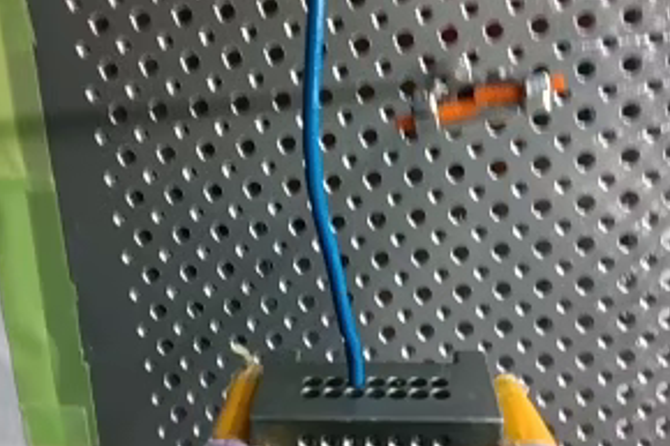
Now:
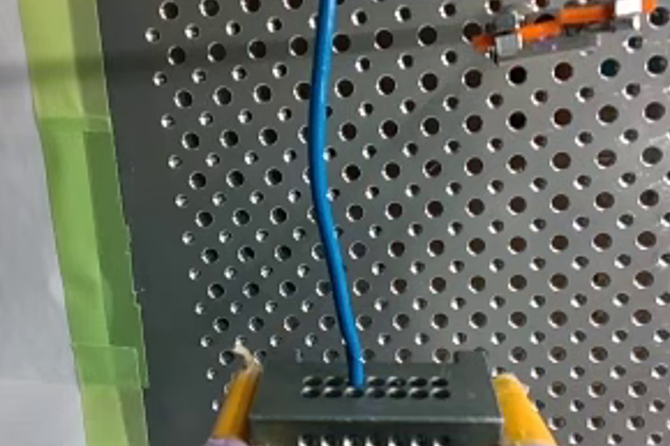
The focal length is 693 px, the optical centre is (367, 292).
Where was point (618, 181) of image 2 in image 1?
[555, 229]
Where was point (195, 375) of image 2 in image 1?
[146, 434]
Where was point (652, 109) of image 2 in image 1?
[584, 160]
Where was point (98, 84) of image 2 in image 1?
[39, 144]
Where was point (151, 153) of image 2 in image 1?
[95, 212]
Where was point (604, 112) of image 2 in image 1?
[538, 163]
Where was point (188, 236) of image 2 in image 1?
[135, 293]
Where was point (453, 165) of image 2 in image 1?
[397, 216]
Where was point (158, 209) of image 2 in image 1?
[104, 266]
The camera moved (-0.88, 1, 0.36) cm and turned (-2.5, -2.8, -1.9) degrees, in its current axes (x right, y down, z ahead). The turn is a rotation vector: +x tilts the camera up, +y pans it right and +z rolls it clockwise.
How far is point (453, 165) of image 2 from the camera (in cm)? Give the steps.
Same point in image 1: (397, 216)
Lens distortion: small
Corrected for the turn = (397, 216) rotated by (2.5, 2.8, 1.9) degrees = (434, 187)
Parallax in y = 187 - 165 = 22 px
Pixels from centre = 187 - 292 = -105 px
Depth = (focal length * move down - pixels from centre * move ahead) / parallax = (693 * 1 - (-105) * 0.36) / 22 = (693 - (-37.8)) / 22 = 730.8 / 22 = 33.2 cm
